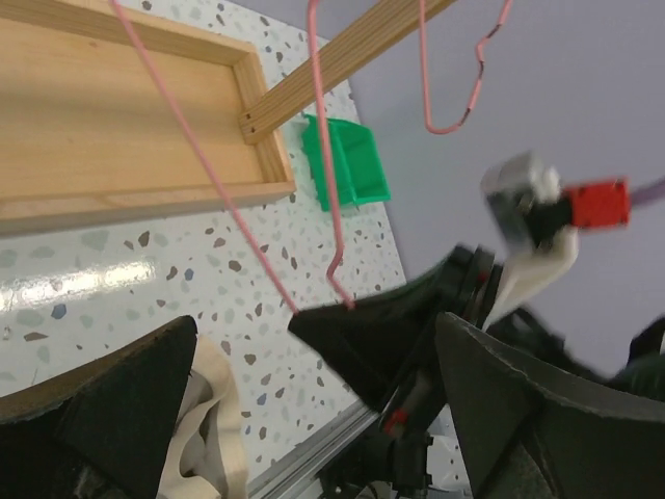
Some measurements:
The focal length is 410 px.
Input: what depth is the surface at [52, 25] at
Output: The depth is 43.7 centimeters.
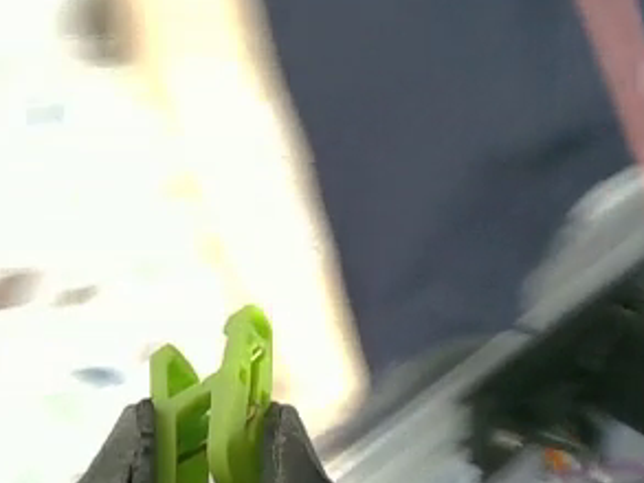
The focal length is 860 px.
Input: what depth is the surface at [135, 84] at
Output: The depth is 22.9 centimeters.
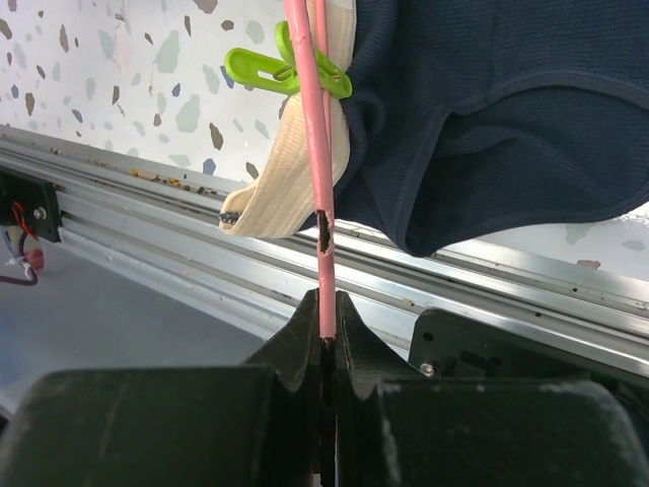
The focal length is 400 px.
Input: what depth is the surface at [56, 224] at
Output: The depth is 44.0 centimeters.
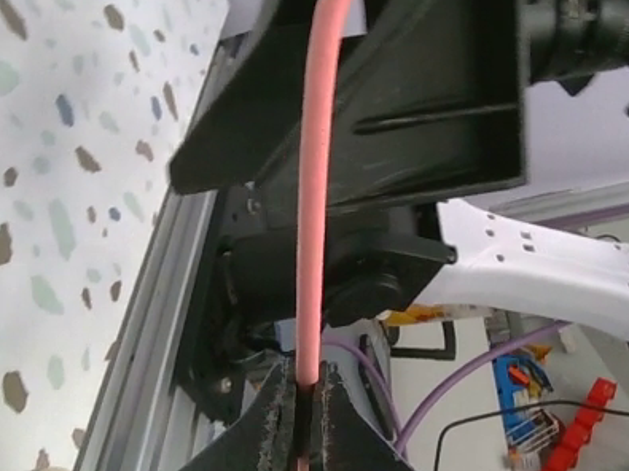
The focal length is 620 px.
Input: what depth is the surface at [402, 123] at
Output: The depth is 17.5 centimeters.
